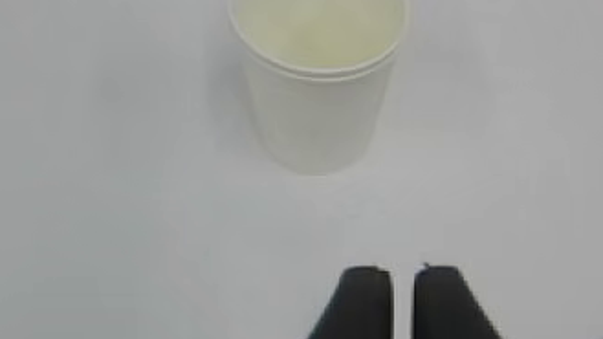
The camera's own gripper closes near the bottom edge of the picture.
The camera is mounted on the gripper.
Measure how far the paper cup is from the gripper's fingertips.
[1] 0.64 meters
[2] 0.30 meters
[2] 0.30 meters
